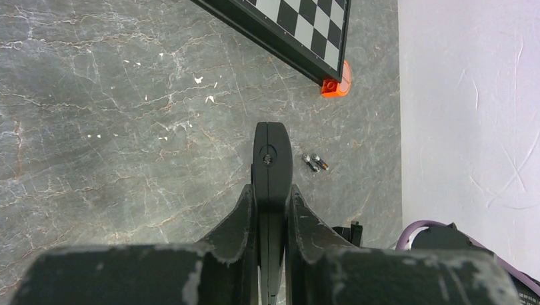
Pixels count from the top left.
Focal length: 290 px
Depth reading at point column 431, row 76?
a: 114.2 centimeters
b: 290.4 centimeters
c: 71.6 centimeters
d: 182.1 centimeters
c: 71.6 centimeters
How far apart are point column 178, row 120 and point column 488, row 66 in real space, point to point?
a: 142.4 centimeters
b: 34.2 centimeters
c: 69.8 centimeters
c: 69.8 centimeters
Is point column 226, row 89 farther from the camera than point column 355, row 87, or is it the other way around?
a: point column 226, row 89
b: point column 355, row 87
b: point column 355, row 87
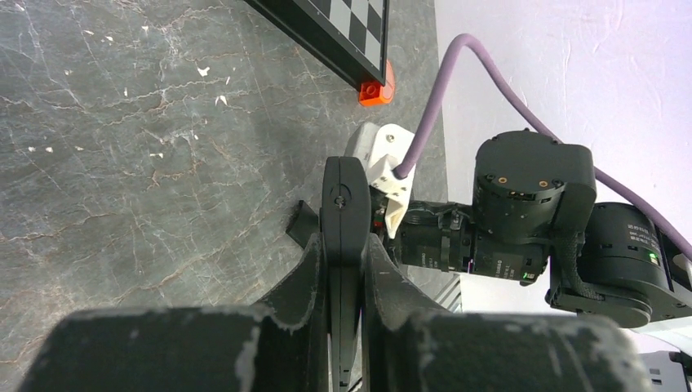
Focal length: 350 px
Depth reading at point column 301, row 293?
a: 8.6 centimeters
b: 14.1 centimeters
a: 8.6 centimeters
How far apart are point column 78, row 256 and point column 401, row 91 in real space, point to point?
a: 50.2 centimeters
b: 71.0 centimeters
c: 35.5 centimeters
a: 50.2 centimeters
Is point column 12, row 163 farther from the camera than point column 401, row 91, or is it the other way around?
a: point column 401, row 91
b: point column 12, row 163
a: point column 401, row 91
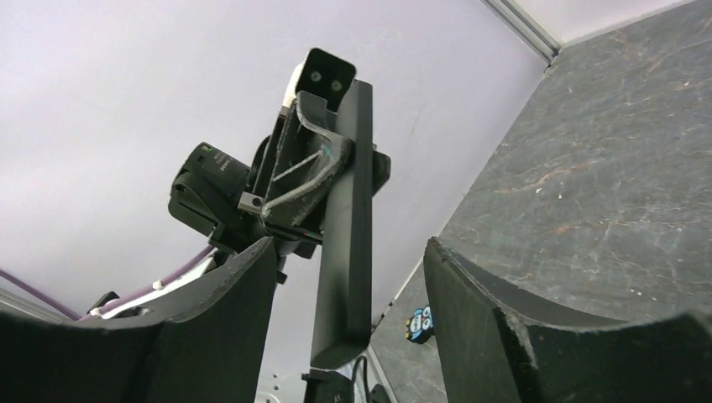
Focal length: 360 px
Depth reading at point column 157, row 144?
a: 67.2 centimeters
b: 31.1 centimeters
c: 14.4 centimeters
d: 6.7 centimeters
a: 67.2 centimeters
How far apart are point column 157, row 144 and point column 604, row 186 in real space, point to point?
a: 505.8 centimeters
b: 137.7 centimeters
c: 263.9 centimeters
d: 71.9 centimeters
d: 71.9 centimeters
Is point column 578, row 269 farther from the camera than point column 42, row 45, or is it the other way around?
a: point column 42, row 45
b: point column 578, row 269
a: point column 42, row 45
